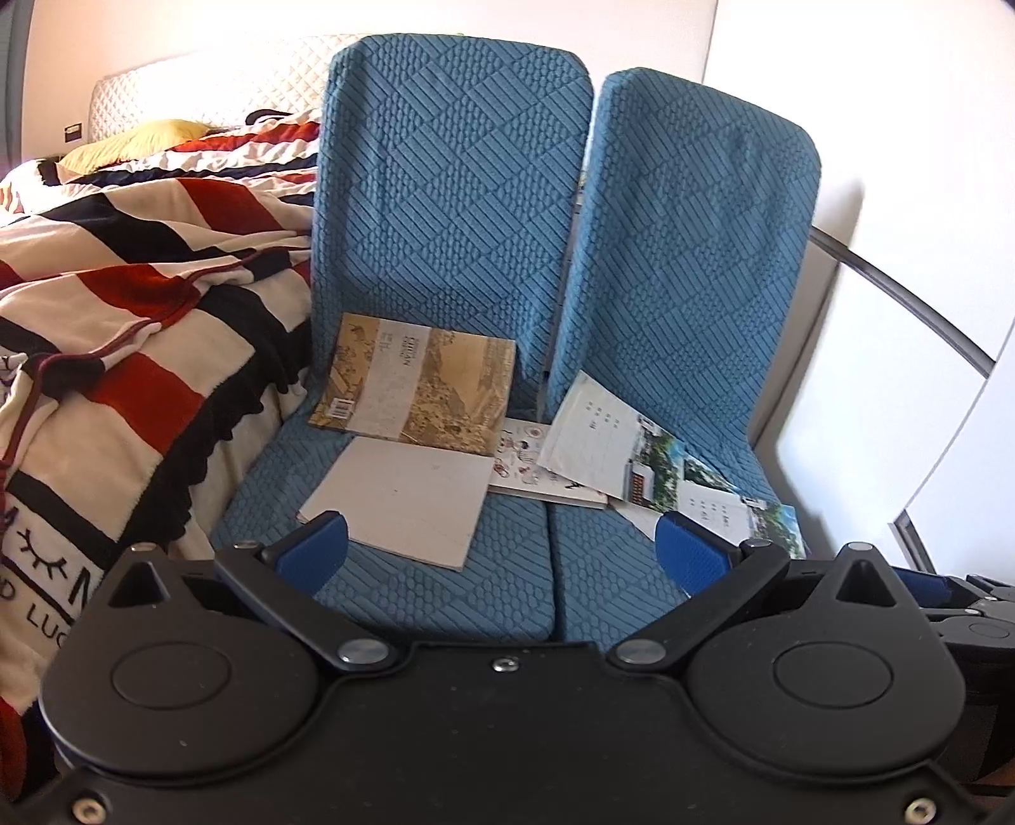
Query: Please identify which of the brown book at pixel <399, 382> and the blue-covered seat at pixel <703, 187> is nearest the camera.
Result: blue-covered seat
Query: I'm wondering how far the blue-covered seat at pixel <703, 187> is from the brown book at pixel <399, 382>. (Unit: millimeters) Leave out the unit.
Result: 529
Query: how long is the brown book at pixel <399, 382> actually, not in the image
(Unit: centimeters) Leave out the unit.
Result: 28
